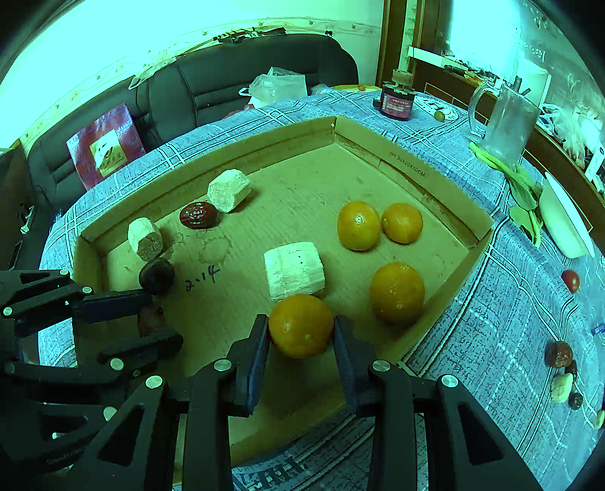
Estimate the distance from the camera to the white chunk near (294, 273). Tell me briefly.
Roughly 0.122 m.
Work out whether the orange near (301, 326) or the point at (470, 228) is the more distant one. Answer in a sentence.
The point at (470, 228) is the more distant one.
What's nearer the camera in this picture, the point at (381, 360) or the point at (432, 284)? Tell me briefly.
Should be the point at (381, 360).
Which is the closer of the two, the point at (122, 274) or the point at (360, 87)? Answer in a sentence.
The closer one is the point at (122, 274).
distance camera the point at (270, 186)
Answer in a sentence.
It's roughly 0.205 m from the lens.
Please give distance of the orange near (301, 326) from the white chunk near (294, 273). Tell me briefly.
0.029 m
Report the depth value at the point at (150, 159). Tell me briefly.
0.234 m.
